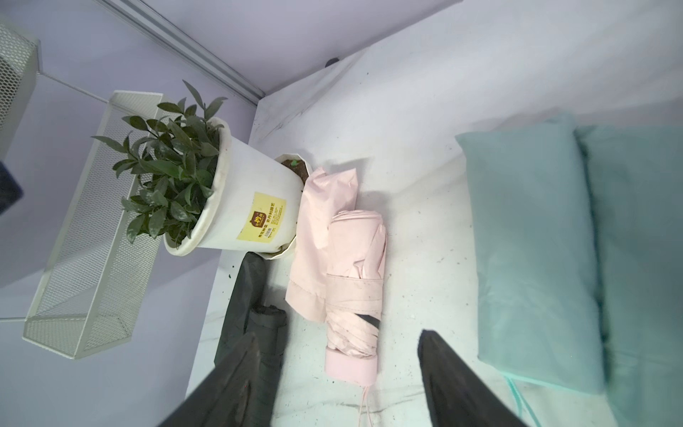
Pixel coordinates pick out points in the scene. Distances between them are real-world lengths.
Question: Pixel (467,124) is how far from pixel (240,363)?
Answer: approx. 268 mm

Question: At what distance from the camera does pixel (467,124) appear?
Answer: approx. 246 mm

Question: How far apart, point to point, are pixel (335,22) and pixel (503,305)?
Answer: approx. 414 mm

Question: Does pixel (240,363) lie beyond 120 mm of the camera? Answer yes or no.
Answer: no

